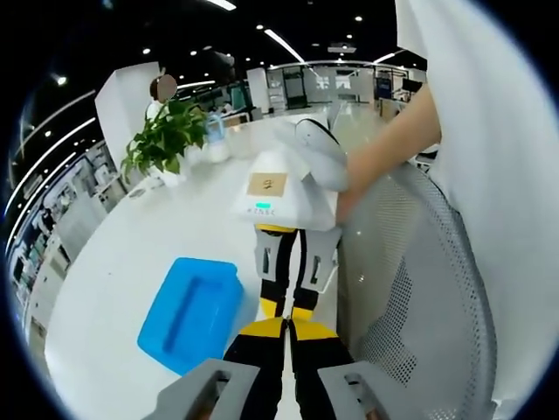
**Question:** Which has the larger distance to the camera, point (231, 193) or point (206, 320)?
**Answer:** point (231, 193)

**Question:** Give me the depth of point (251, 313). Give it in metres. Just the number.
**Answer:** 0.239

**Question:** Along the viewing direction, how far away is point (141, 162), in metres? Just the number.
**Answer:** 0.480

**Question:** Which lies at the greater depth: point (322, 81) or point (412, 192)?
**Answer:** point (322, 81)

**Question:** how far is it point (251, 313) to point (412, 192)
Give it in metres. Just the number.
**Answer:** 0.269

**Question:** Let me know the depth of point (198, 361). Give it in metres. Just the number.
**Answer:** 0.182

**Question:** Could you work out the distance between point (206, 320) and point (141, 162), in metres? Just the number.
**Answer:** 0.610

